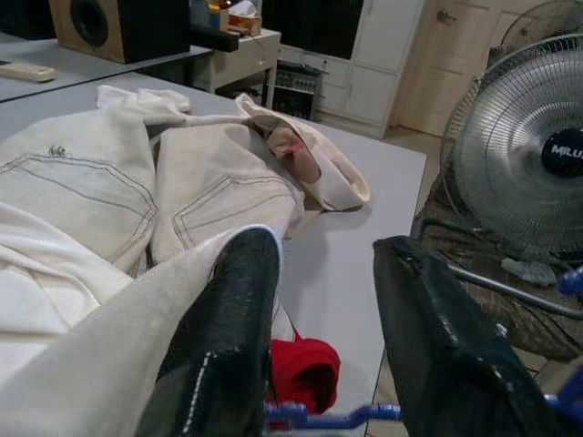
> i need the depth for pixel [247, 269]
7.6 cm
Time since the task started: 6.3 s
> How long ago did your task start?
The task started 6.3 s ago.
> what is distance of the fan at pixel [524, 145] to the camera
74.0 cm
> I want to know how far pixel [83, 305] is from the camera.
21.0 cm
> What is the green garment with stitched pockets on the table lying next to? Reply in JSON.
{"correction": "The garment with stitched pockets is off-white, not green", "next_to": "other white fabric"}
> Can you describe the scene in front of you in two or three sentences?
My two black gripper fingers are over a pale grey table with off-white clothing spread across it, including a piece with stitched pockets, and a bit of red fabric near my left finger. A metal-caged fan stands to the right of the table. In the background there are white cabinets, a door and a wooden speaker box.
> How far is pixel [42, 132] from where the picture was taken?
35.0 cm
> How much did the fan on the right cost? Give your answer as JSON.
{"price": null, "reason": "I can't tell what the fan cost from this image"}
